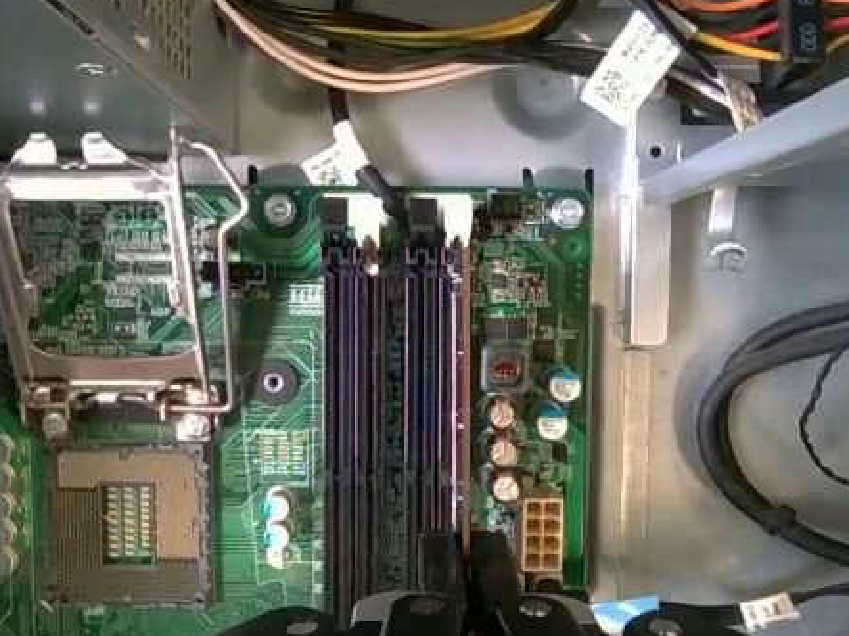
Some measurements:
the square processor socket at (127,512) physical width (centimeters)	4.1
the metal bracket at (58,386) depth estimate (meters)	0.186
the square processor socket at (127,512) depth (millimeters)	193
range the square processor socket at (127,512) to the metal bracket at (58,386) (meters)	0.037
